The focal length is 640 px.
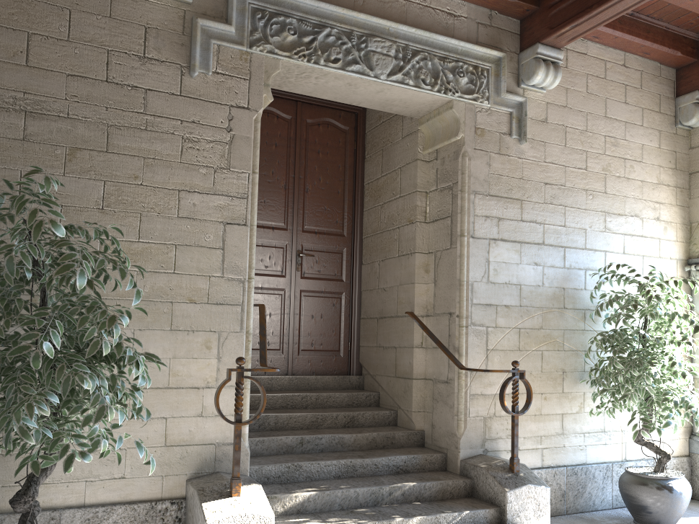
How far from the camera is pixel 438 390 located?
3.93 meters

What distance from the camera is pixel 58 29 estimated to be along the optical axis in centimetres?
297

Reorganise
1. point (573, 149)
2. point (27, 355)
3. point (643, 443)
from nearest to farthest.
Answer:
point (27, 355), point (643, 443), point (573, 149)

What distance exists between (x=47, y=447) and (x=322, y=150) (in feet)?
10.5

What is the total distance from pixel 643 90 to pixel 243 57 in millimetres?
2974

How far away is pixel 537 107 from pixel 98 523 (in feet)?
11.4

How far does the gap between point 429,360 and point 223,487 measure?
5.47 feet

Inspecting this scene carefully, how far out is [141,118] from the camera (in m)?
3.09

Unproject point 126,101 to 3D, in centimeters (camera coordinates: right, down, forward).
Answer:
(-105, -75, 307)

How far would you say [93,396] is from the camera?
2110mm

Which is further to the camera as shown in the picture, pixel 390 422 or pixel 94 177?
pixel 390 422

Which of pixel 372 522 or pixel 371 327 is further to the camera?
pixel 371 327

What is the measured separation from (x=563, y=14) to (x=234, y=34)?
195 cm

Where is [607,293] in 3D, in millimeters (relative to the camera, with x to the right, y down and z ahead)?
(1670, 206, 4107)

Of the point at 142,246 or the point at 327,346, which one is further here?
the point at 327,346

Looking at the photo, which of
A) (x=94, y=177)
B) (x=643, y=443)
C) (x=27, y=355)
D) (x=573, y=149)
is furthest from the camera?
(x=573, y=149)

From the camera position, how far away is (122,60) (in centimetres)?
308

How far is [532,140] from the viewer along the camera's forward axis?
13.6 feet

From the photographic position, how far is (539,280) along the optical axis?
4.06 meters

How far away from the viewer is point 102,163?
2.99m

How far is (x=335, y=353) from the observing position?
471 cm

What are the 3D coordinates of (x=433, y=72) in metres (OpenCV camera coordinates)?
(0.50, -1.12, 3.84)

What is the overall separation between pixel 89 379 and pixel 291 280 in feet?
8.46
